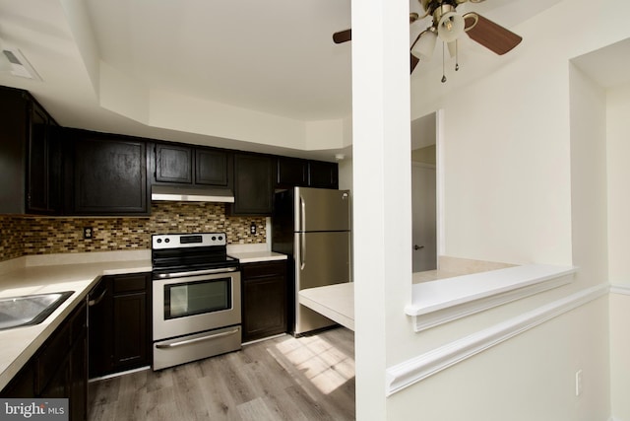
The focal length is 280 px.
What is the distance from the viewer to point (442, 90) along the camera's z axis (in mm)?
2078

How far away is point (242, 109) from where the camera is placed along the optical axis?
288cm

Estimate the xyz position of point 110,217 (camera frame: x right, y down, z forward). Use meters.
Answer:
(-1.97, 0.07, 2.66)

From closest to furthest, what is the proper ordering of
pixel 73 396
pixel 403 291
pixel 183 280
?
pixel 403 291 → pixel 73 396 → pixel 183 280

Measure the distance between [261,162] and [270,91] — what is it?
3.20 ft

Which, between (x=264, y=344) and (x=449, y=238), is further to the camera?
(x=264, y=344)

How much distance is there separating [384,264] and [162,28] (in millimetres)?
1931

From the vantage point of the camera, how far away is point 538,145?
151 cm

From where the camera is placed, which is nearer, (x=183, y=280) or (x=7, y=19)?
(x=7, y=19)

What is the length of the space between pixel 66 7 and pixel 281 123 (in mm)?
2058

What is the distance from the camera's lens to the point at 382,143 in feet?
2.30

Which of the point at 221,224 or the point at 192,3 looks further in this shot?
the point at 221,224

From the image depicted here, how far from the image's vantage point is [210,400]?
1991 millimetres

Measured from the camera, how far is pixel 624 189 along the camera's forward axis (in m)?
1.63

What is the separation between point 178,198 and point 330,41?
1957 millimetres

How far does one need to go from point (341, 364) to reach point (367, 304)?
207 cm

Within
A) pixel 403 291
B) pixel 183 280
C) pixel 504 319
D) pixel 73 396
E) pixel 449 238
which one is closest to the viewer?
pixel 403 291

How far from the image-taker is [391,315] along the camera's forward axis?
0.71 meters

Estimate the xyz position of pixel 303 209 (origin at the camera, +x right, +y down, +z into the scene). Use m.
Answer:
(-0.13, -0.01, 3.08)

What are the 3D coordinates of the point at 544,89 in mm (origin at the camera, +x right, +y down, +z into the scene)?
(1243, -655, 1496)

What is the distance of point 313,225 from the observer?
10.3 feet

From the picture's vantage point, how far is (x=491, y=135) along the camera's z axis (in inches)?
68.4

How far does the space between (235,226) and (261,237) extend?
0.37 metres
